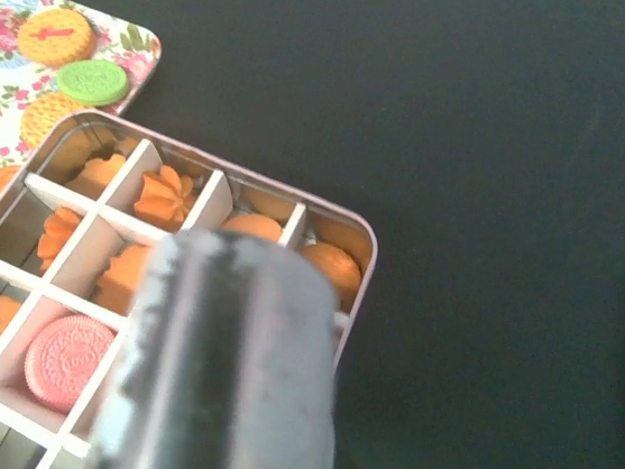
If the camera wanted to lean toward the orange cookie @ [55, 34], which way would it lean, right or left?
Left
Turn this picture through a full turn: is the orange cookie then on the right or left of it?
Left
